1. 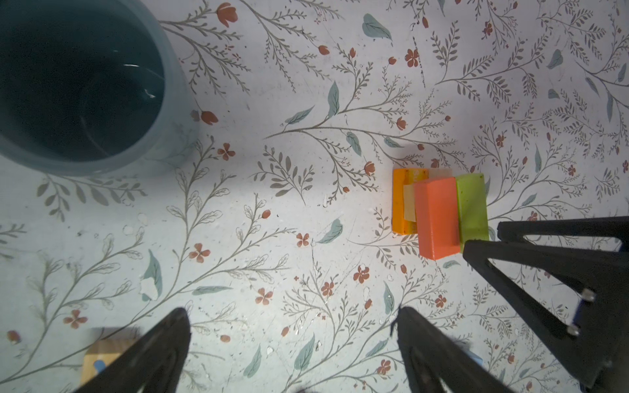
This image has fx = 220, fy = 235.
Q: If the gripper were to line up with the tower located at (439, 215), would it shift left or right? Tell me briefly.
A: Pretty sure it's right.
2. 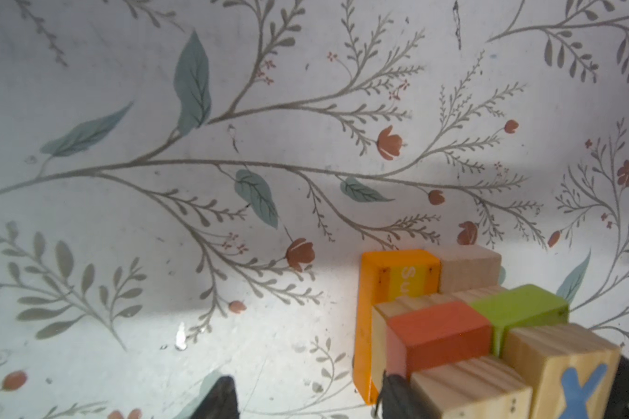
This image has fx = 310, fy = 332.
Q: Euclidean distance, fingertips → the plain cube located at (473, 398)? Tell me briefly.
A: About 4.5 centimetres straight-line.
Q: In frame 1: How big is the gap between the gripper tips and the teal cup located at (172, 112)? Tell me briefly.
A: About 9.9 centimetres from the teal cup located at (172, 112).
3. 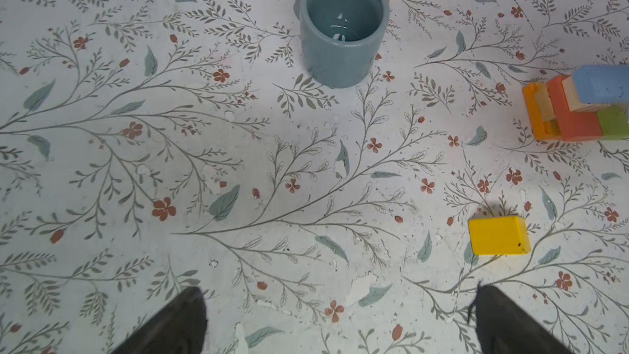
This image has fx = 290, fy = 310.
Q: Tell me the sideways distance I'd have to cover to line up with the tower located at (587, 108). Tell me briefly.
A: Probably 23.0 centimetres right.
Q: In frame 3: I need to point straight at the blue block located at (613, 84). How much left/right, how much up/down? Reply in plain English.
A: Needs 23.7 centimetres right and 1.7 centimetres up to point at the blue block located at (613, 84).
